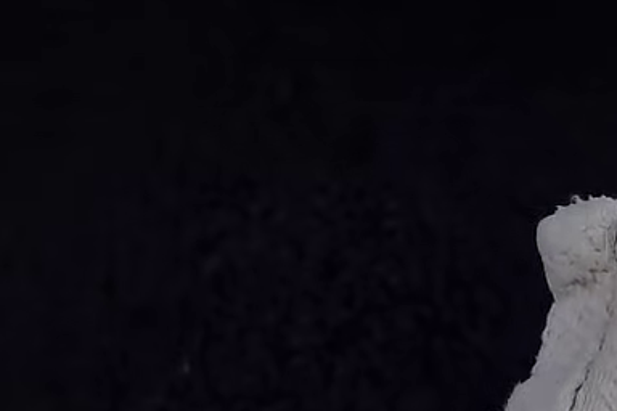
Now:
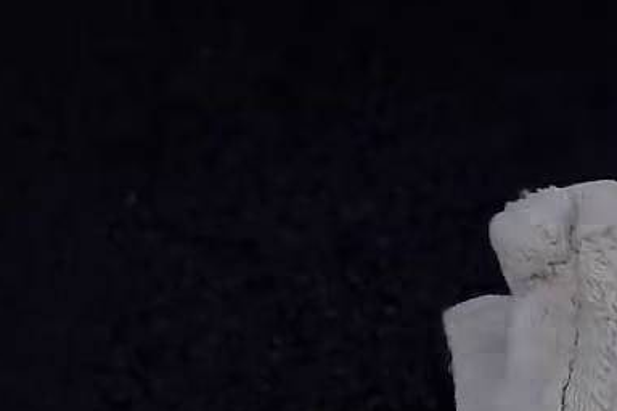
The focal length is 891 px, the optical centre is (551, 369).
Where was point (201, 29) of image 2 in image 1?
[241, 174]
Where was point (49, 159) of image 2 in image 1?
[89, 309]
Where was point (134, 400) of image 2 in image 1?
out of view
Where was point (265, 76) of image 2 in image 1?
[314, 242]
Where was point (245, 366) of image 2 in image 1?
out of view
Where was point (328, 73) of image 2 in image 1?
[379, 245]
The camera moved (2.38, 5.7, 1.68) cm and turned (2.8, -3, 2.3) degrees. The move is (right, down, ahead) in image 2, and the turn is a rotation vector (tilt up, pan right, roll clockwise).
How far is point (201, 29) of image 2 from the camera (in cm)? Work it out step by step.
Match in image 1: (241, 174)
Lens distortion: too large to triangulate
Estimated depth ≈ 21.6 cm
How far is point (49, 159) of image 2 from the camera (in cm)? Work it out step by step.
Match in image 1: (89, 309)
Lens distortion: too large to triangulate
Estimated depth ≈ 20.1 cm
